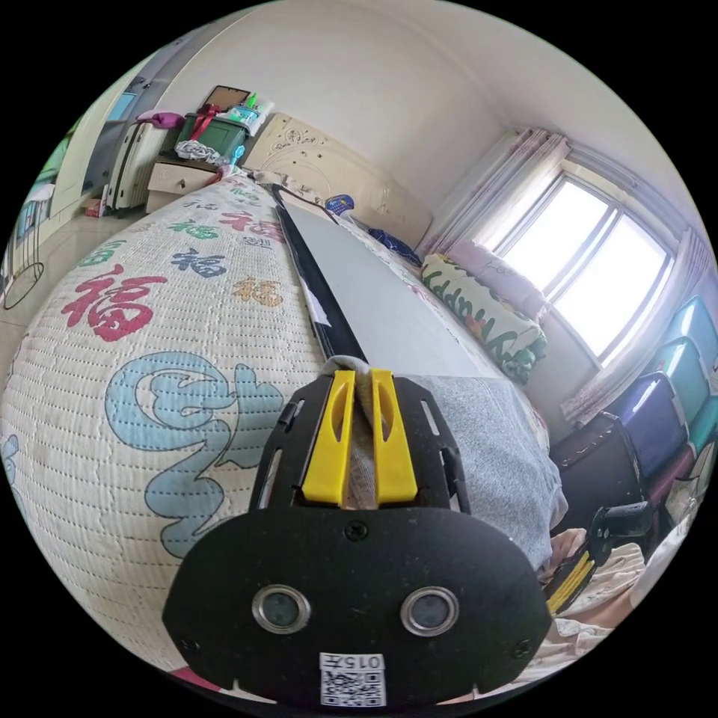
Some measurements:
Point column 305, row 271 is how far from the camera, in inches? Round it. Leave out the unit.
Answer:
15
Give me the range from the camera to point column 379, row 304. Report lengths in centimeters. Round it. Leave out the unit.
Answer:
48
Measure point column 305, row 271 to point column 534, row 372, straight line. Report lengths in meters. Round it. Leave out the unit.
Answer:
1.87
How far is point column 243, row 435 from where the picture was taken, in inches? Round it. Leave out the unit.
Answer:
6
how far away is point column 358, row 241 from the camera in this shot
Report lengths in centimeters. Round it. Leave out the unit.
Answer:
112
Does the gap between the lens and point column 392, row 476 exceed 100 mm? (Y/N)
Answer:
N.
